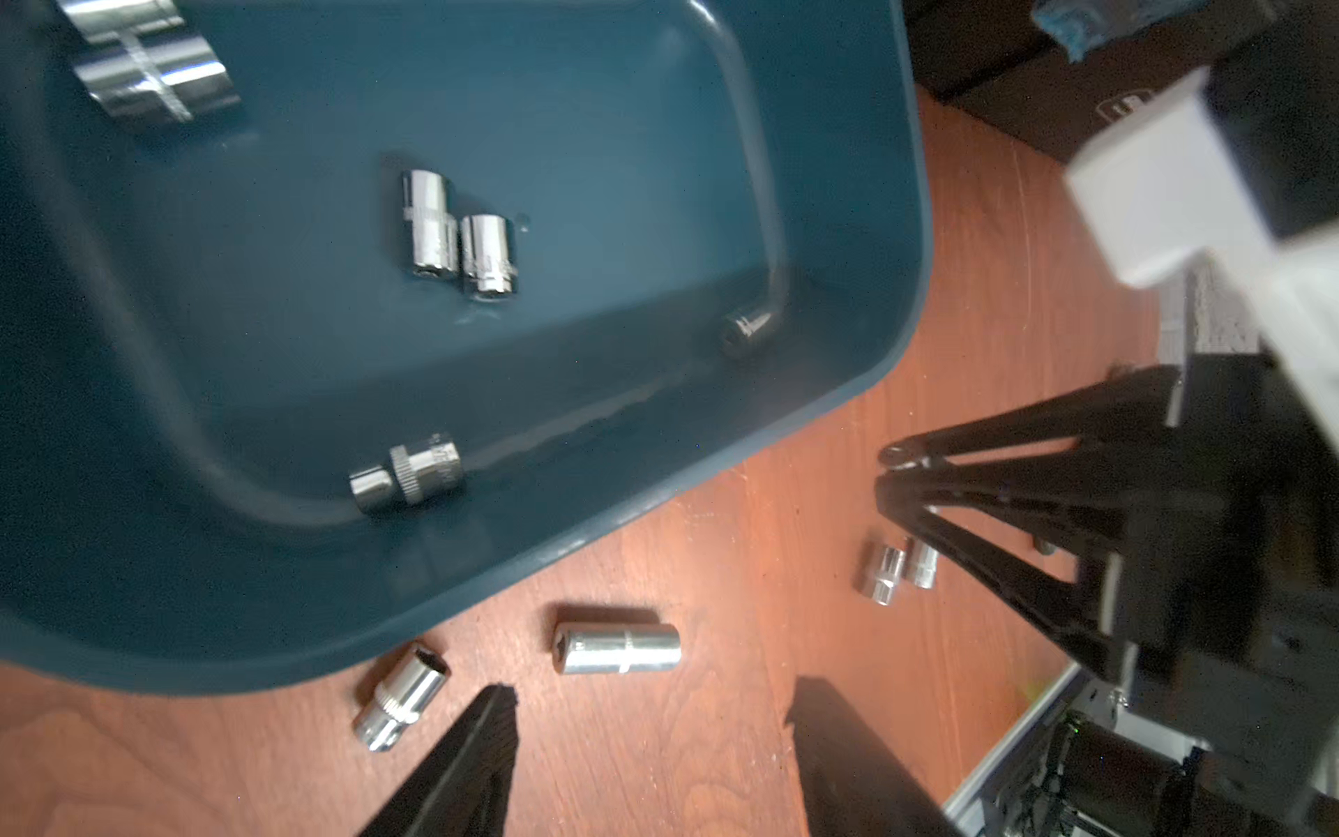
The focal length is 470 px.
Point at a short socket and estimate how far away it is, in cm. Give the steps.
Position in the image: (402, 695)
Endpoints: (380, 681), (419, 716)
Size in the image = sqrt((419 - 380)^2 + (716 - 681)^2) = 52 px
True size: about 1.5 cm
Distance from the camera = focal length * true size / size in the image = 470 * 1.5 / 52 = 13.6 cm
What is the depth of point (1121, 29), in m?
0.19
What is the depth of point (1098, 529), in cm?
11.9
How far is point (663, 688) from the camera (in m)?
0.20
